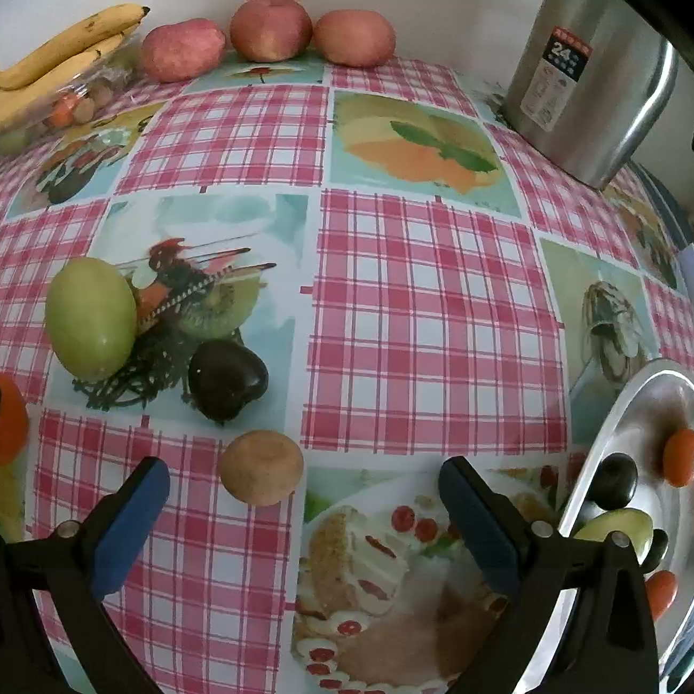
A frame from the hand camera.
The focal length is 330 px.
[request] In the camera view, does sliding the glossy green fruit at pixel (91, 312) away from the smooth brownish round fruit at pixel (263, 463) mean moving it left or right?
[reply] Left
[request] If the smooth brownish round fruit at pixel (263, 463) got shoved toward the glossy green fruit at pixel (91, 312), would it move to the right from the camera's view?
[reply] No
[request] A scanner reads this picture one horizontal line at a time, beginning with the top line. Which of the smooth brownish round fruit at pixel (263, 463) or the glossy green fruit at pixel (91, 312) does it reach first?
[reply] The glossy green fruit
